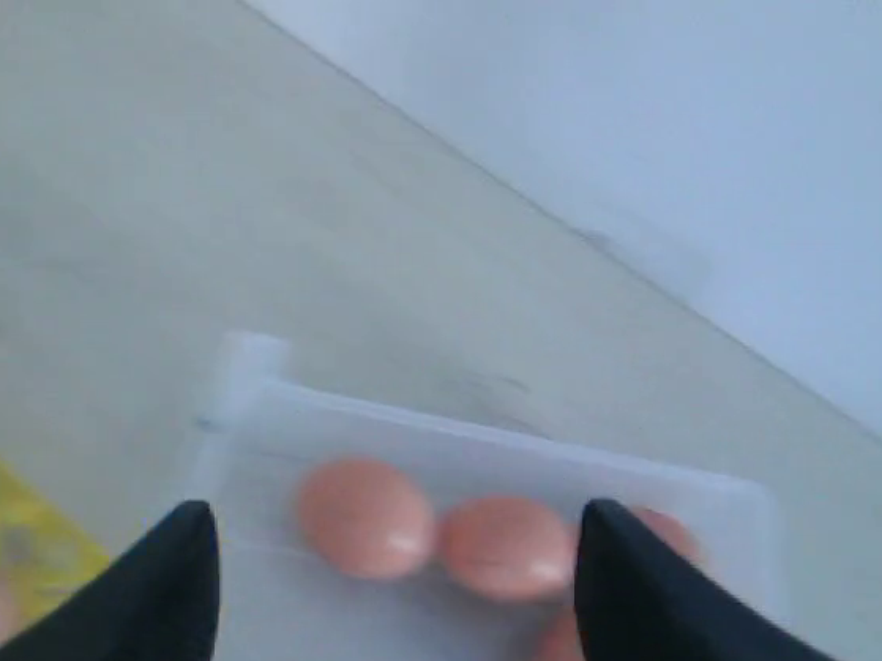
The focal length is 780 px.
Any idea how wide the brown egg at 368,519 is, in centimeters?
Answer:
5.5
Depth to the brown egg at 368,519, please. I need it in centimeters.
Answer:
30.9
